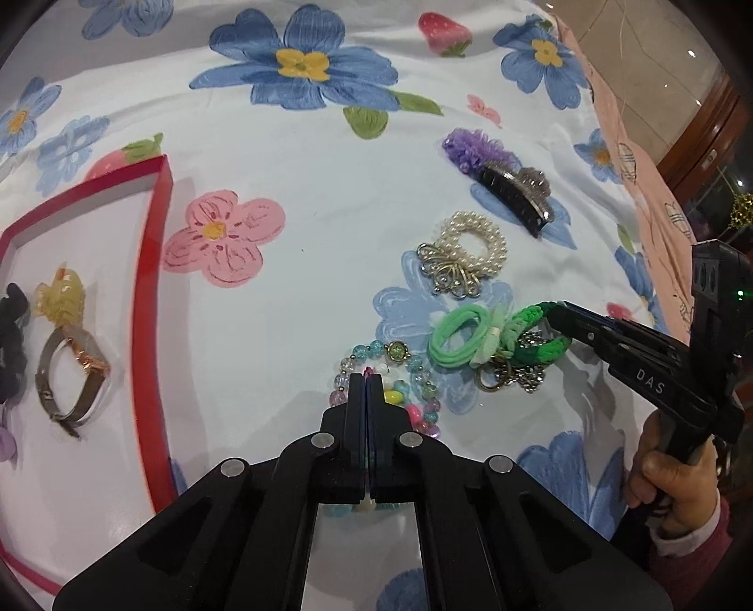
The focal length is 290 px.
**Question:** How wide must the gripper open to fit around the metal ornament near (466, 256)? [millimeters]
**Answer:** 46 mm

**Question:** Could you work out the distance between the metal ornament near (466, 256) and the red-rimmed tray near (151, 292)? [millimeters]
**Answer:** 202 mm

